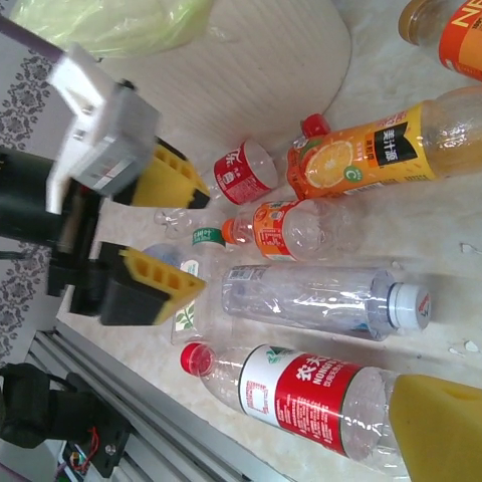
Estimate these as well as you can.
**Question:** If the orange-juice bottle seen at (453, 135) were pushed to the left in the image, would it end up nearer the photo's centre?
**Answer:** yes

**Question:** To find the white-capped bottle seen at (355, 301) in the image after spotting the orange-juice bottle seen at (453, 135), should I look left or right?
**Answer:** left

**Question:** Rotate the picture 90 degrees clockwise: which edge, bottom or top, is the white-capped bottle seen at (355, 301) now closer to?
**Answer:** bottom

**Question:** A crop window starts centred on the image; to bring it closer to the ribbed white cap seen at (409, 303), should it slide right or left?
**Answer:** right

